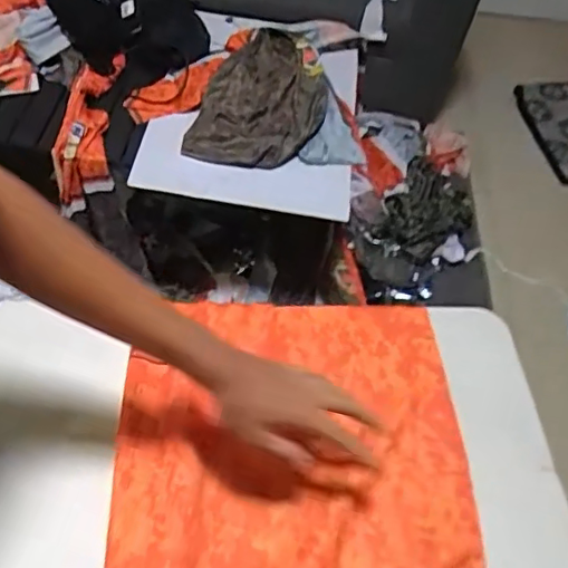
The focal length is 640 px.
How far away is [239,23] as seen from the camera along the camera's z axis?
5.031ft

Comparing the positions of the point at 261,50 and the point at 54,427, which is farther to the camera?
the point at 261,50

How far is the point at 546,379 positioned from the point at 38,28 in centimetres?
148.0

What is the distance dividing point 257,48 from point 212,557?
106.7cm

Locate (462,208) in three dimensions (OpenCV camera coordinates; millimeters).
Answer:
(500, -218, 1860)

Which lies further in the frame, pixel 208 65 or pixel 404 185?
pixel 404 185

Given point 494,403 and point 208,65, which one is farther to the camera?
point 208,65

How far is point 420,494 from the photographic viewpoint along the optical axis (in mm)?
620

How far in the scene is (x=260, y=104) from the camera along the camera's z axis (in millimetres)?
1312

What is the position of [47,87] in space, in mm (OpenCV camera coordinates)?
(-521, -434, 1344)

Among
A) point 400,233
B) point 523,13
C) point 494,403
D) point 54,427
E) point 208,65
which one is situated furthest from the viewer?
point 523,13

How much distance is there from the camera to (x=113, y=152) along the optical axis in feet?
4.17

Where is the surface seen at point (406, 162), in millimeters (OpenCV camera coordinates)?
(336, -339, 1799)

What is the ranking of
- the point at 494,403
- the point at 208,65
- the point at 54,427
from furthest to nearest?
the point at 208,65 > the point at 494,403 > the point at 54,427

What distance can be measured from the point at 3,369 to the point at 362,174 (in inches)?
49.56

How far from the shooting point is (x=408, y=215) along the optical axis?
5.555 feet

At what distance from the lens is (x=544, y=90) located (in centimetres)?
234.8

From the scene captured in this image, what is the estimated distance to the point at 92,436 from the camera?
1.992 ft

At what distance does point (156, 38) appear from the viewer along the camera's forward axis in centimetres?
133.9

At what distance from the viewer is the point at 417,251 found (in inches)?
66.56

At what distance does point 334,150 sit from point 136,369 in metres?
0.80

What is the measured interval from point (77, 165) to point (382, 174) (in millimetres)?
854

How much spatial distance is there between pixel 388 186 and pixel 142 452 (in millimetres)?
1290
